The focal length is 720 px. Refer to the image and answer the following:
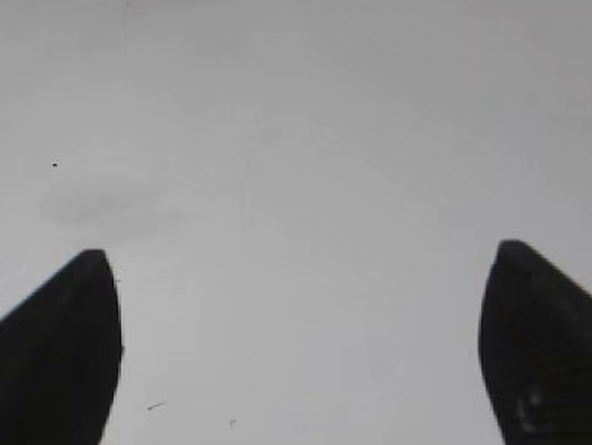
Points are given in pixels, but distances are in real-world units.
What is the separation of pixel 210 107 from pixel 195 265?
3.41 inches

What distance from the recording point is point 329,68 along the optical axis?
38.3cm

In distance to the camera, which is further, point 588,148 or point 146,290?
point 588,148

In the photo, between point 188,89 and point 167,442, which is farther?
point 188,89

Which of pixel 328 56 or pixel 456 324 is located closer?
pixel 456 324

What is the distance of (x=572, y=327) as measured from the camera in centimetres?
9.2

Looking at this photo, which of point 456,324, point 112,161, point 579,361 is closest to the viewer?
point 579,361

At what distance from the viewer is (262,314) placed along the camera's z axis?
0.323 meters

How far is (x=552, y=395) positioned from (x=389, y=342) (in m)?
0.225

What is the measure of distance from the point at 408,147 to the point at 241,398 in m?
0.146

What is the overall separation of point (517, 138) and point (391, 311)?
0.381ft

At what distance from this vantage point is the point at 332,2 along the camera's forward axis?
0.403m

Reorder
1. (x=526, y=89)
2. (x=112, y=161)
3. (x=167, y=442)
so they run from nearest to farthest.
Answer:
(x=167, y=442)
(x=112, y=161)
(x=526, y=89)

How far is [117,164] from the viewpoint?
35.3 cm

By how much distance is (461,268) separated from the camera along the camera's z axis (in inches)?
13.21

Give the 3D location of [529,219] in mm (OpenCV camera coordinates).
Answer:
(112, -2, 348)

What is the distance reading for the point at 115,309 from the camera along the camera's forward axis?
0.121 m

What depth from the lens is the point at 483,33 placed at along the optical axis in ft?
1.304

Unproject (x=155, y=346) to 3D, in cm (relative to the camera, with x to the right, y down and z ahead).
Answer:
(-5.9, 5.2, 31.6)

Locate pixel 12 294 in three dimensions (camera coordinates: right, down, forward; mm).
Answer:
(-122, 31, 323)

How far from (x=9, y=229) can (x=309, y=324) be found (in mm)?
143

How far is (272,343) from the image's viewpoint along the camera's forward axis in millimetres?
318

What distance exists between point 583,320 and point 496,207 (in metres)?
0.263
